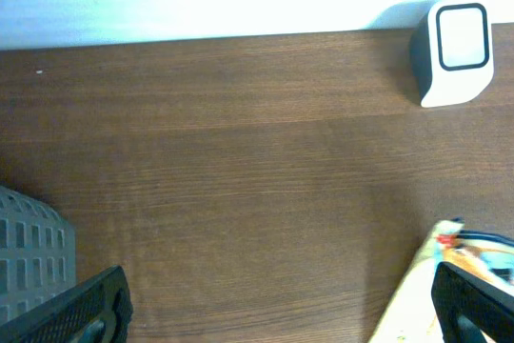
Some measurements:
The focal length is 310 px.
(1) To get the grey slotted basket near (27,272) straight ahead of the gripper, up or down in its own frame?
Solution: Down.
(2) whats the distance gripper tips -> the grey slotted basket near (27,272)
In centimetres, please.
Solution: 32.8 centimetres.
